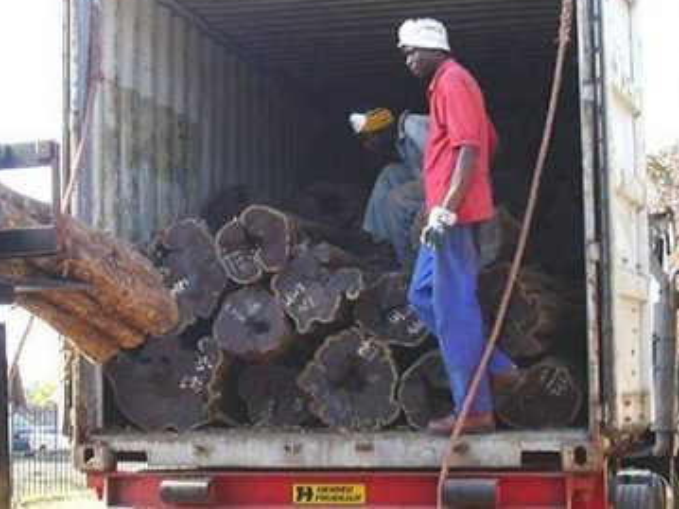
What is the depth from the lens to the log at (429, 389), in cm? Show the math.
Edge pixels: (416, 359), (434, 420)
True size across the line of sight ~ 30.2 cm
Apparent size = sqrt((434 - 416)**2 + (420 - 359)**2) = 64 px
Focal length ~ 1500 px
Depth = focal length * true size / apparent size = 1500 * 30.2 / 64 = 707.8 cm
